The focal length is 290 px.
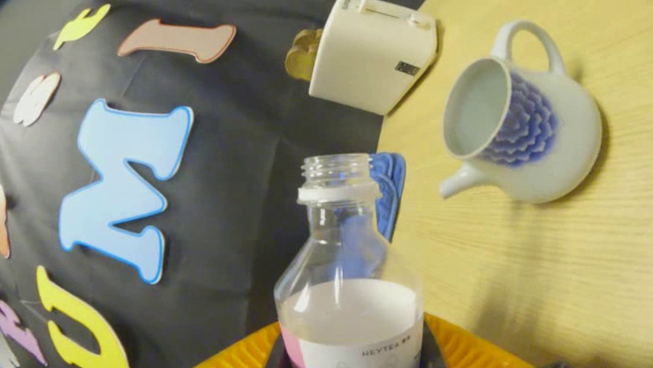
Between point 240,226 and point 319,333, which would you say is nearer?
point 319,333

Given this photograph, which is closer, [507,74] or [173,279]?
[507,74]

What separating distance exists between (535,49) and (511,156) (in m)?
0.15

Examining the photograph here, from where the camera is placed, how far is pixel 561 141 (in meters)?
0.09

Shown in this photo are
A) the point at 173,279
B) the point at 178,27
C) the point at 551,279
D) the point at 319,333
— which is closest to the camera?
the point at 319,333

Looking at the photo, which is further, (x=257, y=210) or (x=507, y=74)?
(x=257, y=210)

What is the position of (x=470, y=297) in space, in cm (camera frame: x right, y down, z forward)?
(11.1, 10.0, 18.2)

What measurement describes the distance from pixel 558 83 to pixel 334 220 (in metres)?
0.13

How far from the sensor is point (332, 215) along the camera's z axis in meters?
0.10

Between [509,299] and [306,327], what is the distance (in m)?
0.14

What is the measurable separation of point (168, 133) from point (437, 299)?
22.56 inches

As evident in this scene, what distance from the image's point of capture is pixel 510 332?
12.5 centimetres

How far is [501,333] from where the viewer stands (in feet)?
0.44

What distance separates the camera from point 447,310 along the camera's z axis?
0.678ft

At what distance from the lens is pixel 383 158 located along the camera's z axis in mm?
445

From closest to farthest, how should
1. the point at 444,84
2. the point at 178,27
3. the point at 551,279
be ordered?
the point at 551,279
the point at 444,84
the point at 178,27

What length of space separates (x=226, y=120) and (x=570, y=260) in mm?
583

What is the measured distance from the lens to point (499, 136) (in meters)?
0.10

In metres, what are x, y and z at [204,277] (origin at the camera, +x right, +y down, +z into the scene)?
(-0.242, 0.203, 0.488)

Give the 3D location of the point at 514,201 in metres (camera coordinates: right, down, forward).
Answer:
(0.132, 0.013, 0.166)

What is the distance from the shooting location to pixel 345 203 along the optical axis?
9.9cm

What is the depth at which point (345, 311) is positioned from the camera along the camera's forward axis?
85mm

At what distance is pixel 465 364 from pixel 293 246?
0.47 metres
